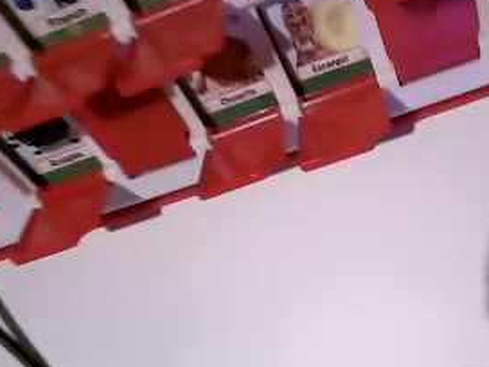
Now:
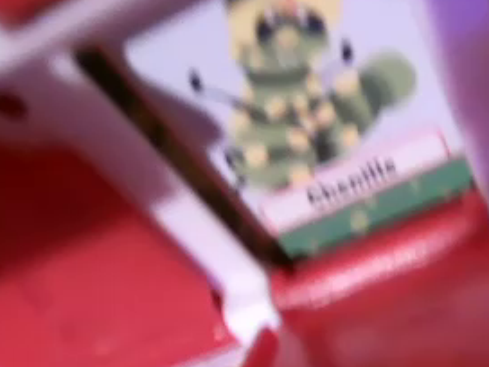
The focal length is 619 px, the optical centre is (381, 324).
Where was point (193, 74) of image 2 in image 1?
out of view
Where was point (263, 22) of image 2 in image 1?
out of view
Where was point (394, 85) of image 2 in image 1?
out of view
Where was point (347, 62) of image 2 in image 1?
out of view
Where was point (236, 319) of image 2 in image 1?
out of view
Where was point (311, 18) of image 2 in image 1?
out of view
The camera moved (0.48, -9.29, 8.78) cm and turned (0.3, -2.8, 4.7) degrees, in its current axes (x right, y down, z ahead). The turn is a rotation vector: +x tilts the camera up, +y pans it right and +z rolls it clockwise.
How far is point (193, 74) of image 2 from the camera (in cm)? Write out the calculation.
Same point in image 1: out of view, so can't triangulate
Estimated depth ≈ 5.5 cm
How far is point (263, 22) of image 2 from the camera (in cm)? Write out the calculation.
Same point in image 1: out of view, so can't triangulate
Estimated depth ≈ 5.3 cm
